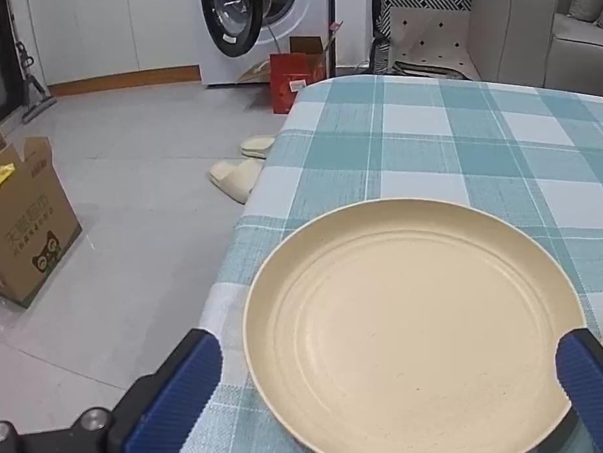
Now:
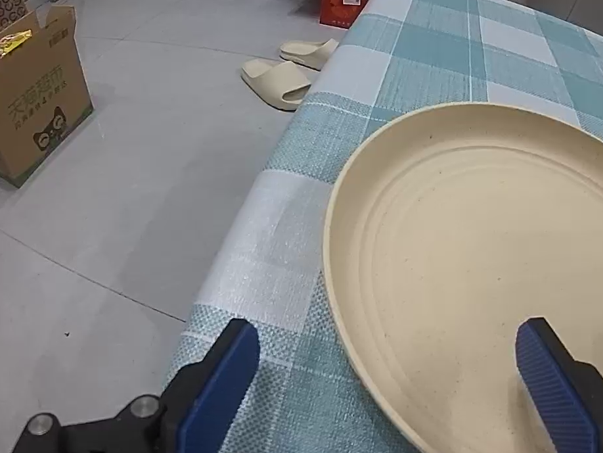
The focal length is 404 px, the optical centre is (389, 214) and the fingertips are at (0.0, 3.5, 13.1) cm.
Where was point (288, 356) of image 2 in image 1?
[237, 402]
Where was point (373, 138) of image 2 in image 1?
[275, 251]
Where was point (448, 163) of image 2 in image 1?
[340, 255]
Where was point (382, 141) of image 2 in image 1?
[282, 252]
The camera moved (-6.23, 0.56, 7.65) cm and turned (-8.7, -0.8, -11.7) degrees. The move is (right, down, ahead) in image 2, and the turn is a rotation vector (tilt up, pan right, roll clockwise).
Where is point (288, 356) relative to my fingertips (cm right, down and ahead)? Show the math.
In image 1: (237, 402)
Lens distortion: too large to triangulate
Depth by eye ≈ 13.2 cm
Right of the camera ≈ -3.5 cm
Down from the camera ≈ 4.9 cm
From the fingertips = (right, down, depth) - fingertips = (-3.5, 4.9, 13.2) - (0.0, 3.5, 13.1) = (-3.5, 1.4, 0.1) cm
Between the fingers? maybe
